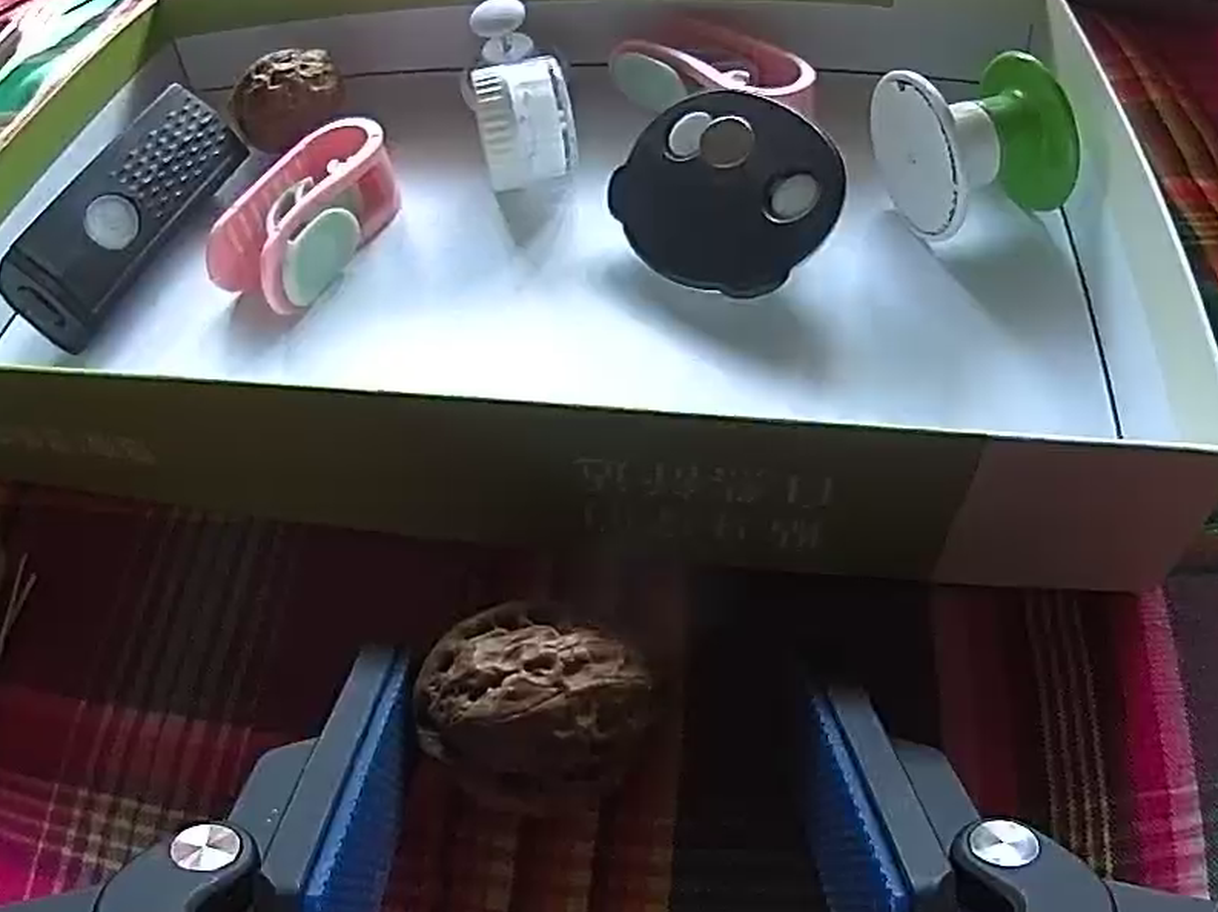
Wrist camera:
- If this image were displayed mirrored, would the part of the box at (996, 404) show up on the right or left half?
= left
- If the photo is rotated 180 degrees, on which side of the pink clip at (330, 197) does the black remote at (100, 231) appear, right or left?
= right
- If a spotlight sweeping sideways lit the black remote at (100, 231) first and then the pink clip at (330, 197), which way was it moving, left or right?
= right
